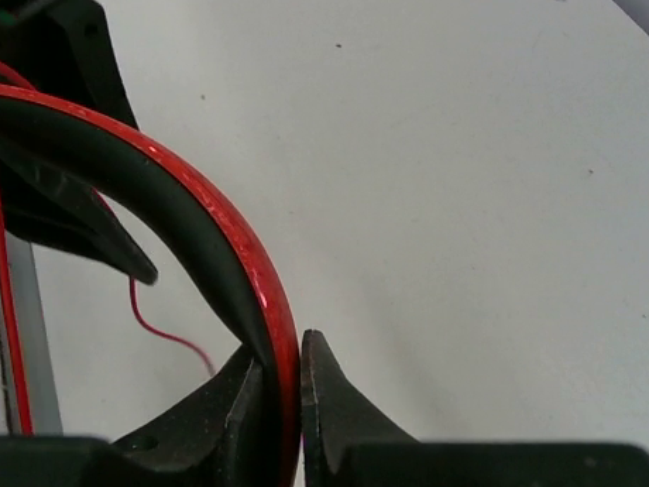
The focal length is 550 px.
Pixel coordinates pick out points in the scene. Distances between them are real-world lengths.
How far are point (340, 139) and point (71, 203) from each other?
0.371 metres

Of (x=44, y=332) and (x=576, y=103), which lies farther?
(x=576, y=103)

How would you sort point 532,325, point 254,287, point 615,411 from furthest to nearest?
1. point 532,325
2. point 615,411
3. point 254,287

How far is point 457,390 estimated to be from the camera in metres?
0.440

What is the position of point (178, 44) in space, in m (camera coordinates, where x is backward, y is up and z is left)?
(-0.669, 0.236, 0.174)

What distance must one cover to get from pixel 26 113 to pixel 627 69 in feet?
2.145

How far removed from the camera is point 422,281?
493 millimetres

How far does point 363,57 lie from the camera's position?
25.38 inches

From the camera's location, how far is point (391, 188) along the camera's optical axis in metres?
0.547

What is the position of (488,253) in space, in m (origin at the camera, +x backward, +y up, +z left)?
(-0.505, -0.009, -0.149)

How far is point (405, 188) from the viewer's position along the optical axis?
54.6cm

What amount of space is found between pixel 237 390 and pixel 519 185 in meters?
0.492

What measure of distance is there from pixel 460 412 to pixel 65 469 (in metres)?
0.435

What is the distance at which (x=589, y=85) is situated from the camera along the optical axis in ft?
1.993

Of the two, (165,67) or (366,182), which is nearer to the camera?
(366,182)

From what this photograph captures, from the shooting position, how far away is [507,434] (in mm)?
421

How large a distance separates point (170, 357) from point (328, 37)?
41.6cm

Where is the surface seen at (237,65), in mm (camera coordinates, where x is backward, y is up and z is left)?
(-646, 203, 100)

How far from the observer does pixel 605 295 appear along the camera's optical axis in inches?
18.85

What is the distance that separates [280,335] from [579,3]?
0.710 metres

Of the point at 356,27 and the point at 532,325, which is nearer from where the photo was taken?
the point at 532,325

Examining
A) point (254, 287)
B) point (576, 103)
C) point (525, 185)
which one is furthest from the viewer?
point (576, 103)

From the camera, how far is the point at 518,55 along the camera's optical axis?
2.084 feet
